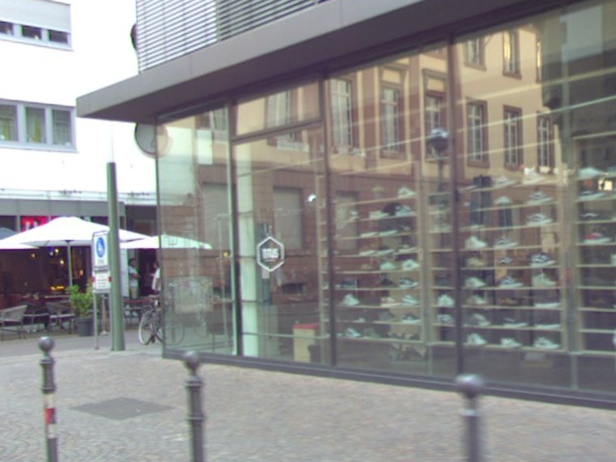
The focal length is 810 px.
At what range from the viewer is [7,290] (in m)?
26.7

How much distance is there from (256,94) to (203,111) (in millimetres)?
934

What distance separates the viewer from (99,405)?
914 cm

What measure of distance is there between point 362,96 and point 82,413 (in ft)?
15.6

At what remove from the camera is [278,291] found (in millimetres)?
11348

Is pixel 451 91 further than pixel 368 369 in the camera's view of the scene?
No

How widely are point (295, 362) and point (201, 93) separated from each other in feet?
13.0

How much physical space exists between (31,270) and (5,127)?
5.37 meters

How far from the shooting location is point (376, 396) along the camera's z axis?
8.36 m

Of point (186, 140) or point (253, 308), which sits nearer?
point (253, 308)

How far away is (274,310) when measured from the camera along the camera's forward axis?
476 inches

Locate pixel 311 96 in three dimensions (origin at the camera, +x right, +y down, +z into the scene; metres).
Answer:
(0.07, -1.66, 10.45)

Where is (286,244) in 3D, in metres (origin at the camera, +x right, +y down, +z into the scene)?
(-0.30, 0.20, 12.61)

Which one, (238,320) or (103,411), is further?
(238,320)

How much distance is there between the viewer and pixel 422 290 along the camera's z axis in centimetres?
893

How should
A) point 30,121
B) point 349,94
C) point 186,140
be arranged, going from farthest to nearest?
point 186,140
point 30,121
point 349,94

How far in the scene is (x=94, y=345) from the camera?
58.9ft

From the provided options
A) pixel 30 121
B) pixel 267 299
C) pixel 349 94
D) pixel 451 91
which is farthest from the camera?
pixel 30 121

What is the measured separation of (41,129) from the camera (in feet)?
80.0

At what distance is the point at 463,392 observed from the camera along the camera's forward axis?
8.16 m

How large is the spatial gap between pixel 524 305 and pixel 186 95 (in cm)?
619

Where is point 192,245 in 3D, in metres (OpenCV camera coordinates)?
(-3.66, 0.50, 26.83)

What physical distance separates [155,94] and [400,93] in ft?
12.9
